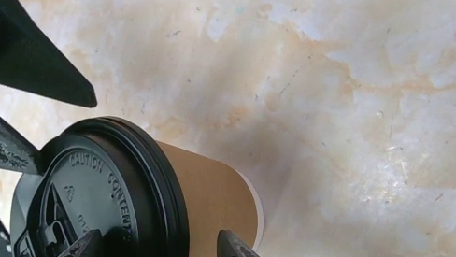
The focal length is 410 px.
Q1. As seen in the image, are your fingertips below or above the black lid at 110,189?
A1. below

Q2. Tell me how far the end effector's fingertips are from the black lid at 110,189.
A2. 27mm

